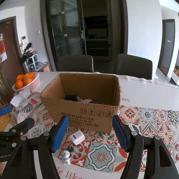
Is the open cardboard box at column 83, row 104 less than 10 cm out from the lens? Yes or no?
no

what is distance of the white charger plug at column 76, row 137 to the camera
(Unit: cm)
I'd estimate 22.8 cm.

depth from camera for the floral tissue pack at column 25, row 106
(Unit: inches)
13.1 in, roughly.

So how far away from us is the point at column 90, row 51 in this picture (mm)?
It's 3179 mm away.

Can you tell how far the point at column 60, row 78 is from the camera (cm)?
Looks like 34.6 cm.

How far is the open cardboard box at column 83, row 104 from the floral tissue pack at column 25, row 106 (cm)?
It comes to 34.0 cm.

